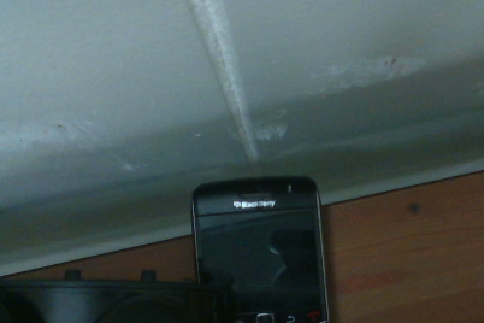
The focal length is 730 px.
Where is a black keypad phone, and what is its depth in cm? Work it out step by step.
Location: (263, 294)
Endpoints: (224, 297), (326, 288)
Span in pixels = √((326 - 224)² + (297 - 288)²) = 102 px
True span ≈ 4.7 cm
Depth = focal length × true span / span in pixels = 730 × 4.7 / 102 = 33.6 cm
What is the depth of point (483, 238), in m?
0.352
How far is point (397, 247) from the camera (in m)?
0.350
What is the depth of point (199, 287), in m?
0.267
